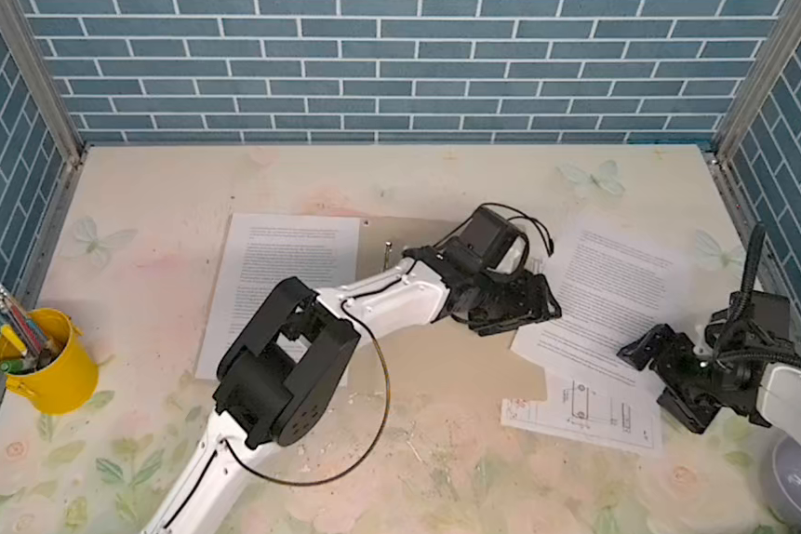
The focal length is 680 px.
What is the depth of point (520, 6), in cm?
106.2
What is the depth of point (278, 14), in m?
1.072
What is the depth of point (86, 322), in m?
0.997
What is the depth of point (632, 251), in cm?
110.1
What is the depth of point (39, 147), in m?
1.183
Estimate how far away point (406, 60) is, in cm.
114.0
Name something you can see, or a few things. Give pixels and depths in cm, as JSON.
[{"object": "yellow pen cup", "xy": [43, 355], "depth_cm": 83.9}]
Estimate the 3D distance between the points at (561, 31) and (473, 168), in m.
0.275
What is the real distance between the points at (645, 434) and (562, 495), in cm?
14.4
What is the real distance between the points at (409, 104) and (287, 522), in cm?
70.4
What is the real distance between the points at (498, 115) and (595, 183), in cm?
20.9
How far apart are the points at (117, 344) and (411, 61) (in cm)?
63.5
